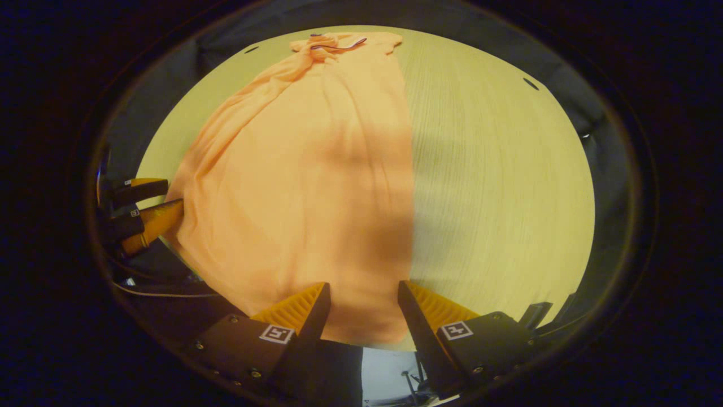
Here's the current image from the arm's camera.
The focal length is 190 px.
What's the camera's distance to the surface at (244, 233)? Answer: Close to 15.5 centimeters.
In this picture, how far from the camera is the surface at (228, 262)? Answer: The camera is 15.5 centimeters from the surface at (228, 262).
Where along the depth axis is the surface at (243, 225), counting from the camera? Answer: That's 15.4 centimeters.
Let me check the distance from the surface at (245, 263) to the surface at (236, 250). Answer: It's about 1.8 centimeters.
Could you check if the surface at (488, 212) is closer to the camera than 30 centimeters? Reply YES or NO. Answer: YES
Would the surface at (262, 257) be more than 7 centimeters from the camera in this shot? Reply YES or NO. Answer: YES
